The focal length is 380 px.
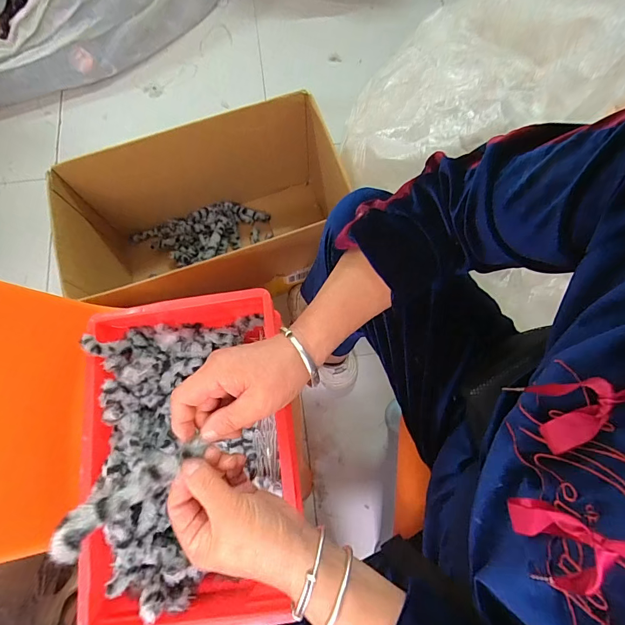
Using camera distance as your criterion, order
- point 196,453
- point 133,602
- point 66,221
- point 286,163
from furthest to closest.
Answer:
point 286,163
point 66,221
point 133,602
point 196,453

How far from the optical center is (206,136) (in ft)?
2.456

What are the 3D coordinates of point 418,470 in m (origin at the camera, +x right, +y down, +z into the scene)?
(0.157, 0.234, 0.566)

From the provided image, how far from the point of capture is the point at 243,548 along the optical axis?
11.23 inches

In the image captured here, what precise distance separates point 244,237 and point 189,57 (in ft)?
1.953

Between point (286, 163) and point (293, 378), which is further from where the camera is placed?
point (286, 163)

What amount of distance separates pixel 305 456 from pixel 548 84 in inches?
35.89

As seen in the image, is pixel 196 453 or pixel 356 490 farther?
pixel 356 490

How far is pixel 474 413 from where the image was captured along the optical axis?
414 mm

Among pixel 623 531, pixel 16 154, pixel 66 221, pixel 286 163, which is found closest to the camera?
pixel 623 531

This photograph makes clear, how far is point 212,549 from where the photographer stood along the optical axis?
28.7 centimetres

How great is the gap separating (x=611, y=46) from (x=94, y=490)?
3.619ft

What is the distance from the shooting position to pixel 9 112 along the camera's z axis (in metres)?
1.084

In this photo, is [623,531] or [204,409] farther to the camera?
[204,409]

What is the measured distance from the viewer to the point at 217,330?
1.714 feet

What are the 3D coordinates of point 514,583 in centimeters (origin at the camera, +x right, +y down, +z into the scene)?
(13.7, 18.3, 25.8)

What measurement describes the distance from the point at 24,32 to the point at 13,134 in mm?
248

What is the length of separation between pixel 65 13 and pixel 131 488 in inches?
46.12

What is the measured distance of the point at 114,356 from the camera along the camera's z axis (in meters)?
0.486

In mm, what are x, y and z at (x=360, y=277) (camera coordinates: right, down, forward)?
(45, -33, 362)

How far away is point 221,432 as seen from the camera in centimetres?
32.1

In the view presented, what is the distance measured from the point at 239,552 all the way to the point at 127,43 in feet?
4.011

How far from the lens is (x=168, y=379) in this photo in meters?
0.493
